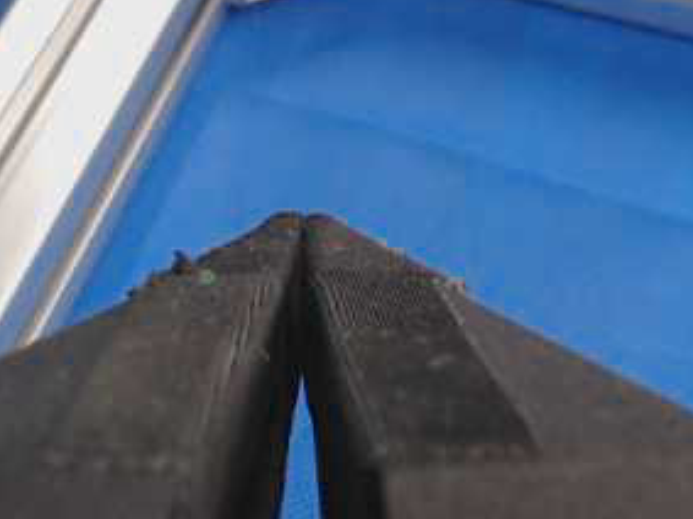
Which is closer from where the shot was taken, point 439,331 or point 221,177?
point 439,331

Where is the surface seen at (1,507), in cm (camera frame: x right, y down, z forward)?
(-1.7, 1.2, 7.5)

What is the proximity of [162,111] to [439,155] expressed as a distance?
0.173 feet

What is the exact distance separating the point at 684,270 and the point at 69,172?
0.365 feet

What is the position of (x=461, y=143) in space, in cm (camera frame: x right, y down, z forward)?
(2.2, -2.2, 29.7)

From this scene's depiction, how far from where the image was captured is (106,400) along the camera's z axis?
0.09 meters

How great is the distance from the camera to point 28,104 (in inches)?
10.51

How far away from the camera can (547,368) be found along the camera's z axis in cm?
9.6

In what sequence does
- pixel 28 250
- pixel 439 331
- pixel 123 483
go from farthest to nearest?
pixel 28 250 → pixel 439 331 → pixel 123 483

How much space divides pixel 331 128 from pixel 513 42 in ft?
0.15

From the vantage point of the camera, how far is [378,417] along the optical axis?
8.8 centimetres

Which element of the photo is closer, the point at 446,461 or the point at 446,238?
the point at 446,461

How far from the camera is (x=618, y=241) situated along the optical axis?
11.26 inches

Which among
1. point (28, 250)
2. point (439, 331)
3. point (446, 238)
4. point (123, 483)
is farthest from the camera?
point (446, 238)

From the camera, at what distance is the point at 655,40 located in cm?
32.0

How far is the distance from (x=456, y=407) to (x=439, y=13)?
0.24 meters

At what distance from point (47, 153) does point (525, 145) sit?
0.308ft

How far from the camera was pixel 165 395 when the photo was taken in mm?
93

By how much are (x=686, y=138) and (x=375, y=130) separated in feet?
0.20

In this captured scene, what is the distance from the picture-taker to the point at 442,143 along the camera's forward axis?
0.974 feet

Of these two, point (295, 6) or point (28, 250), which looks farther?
point (295, 6)

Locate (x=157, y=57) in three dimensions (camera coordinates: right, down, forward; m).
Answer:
(-0.034, -0.036, 0.279)

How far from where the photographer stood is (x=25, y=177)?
0.829ft
